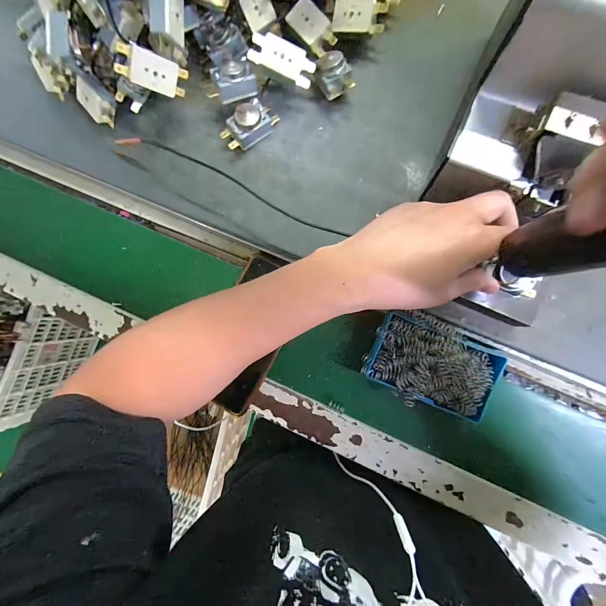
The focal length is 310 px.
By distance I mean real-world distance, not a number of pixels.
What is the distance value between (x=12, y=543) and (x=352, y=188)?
1.109ft

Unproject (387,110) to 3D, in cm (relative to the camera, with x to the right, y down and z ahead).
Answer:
(8.5, -19.3, 30.9)

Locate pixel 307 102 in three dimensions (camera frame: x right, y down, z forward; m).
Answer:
(0.005, -0.208, 0.319)

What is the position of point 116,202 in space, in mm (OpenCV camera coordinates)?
(-222, -119, 367)

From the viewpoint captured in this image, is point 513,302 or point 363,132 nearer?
point 513,302

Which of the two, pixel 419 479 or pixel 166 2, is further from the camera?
pixel 419 479

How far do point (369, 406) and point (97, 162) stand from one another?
0.409 meters

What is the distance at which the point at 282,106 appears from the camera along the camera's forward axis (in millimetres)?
321

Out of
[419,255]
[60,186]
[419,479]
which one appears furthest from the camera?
[60,186]

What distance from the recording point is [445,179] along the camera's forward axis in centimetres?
24.4

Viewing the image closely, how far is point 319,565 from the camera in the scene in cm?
21.7

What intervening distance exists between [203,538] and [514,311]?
0.300m

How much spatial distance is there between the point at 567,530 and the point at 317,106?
19.12 inches

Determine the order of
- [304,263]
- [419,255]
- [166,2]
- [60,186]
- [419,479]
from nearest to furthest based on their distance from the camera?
[419,255]
[304,263]
[166,2]
[419,479]
[60,186]

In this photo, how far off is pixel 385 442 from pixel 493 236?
0.226 meters

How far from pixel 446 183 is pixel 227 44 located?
0.852ft

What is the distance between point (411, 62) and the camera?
1.015 feet

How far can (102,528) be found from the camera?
16.4cm

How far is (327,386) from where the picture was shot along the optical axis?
1.110 feet

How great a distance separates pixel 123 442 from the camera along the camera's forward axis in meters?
0.195

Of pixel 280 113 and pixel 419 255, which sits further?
pixel 280 113

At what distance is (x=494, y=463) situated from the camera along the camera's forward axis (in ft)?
1.263

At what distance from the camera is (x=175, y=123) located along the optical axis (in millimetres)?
335
